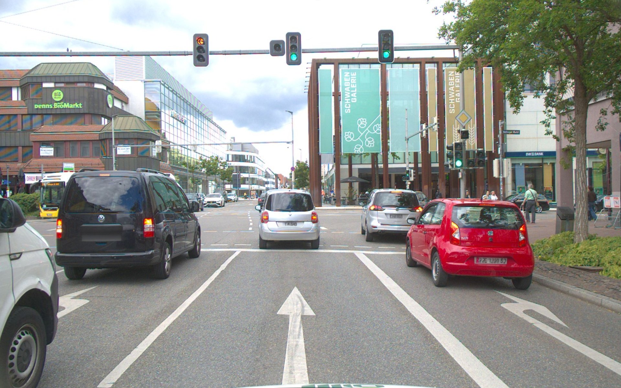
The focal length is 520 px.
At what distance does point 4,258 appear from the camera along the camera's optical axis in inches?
134

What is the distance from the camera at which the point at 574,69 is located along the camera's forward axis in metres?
12.9

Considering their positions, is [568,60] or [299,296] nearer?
[299,296]

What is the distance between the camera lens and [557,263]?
33.4ft

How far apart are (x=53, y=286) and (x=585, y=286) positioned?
7801 millimetres

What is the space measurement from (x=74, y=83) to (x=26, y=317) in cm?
6333

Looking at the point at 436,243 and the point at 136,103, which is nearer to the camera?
the point at 436,243

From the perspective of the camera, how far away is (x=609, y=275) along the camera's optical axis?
8666 millimetres

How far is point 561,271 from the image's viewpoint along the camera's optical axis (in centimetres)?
961

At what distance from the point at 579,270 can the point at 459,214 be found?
259cm

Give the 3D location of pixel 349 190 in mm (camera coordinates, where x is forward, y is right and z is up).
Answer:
(55071, 3572, 7)

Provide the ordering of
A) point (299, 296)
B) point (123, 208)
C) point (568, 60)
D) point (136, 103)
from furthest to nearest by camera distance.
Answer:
point (136, 103) > point (568, 60) > point (123, 208) > point (299, 296)

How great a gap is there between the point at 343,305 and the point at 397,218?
30.2ft

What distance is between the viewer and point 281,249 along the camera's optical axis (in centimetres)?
1400

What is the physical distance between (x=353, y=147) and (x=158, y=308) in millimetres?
41610

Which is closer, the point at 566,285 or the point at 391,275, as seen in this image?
the point at 566,285

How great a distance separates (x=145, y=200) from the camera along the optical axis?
858cm

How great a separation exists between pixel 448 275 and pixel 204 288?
397 centimetres

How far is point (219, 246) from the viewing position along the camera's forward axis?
1481 centimetres

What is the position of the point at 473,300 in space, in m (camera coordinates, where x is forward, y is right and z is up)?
(7.74, 2.33, -1.56)

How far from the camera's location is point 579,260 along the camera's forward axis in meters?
9.90

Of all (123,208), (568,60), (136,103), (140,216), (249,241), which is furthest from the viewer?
(136,103)

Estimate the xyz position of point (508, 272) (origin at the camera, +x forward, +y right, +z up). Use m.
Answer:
(8.44, 3.12, -1.25)
